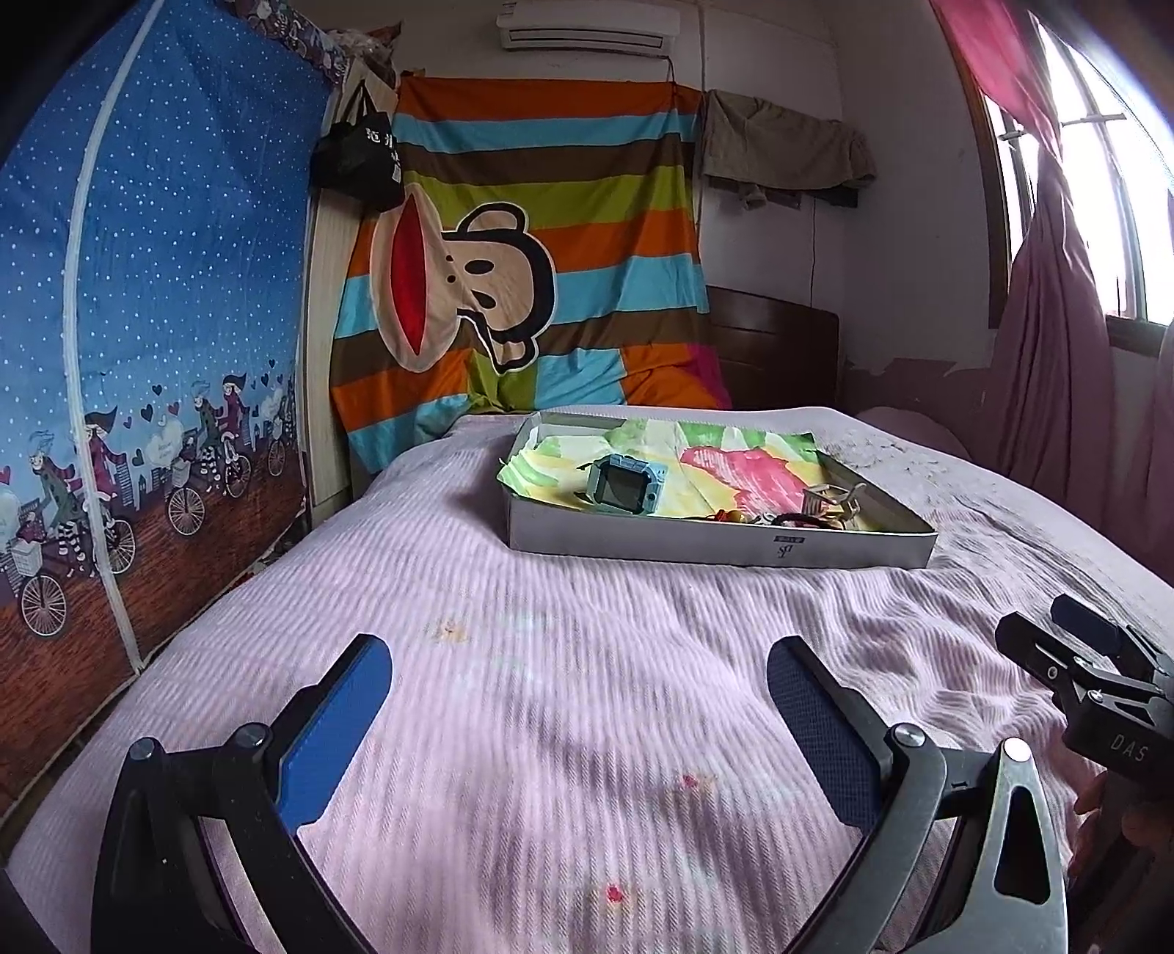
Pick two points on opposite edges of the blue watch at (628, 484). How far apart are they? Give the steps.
Real size ≈ 5.6 cm
Opposite edges: (587, 480), (662, 489)
Apparent size = √((662 - 587)² + (489 - 480)²) = 76 px
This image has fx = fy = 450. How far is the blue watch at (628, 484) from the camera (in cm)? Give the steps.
Depth = focal length × real size / apparent size = 450 × 5.6 / 76 = 33.2 cm
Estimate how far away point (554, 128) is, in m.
1.303
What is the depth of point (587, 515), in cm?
26.6
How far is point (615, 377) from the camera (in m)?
1.351
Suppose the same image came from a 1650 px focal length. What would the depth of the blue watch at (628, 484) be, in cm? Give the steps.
Depth = focal length × real size / apparent size = 1650 × 5.6 / 76 = 121.6 cm
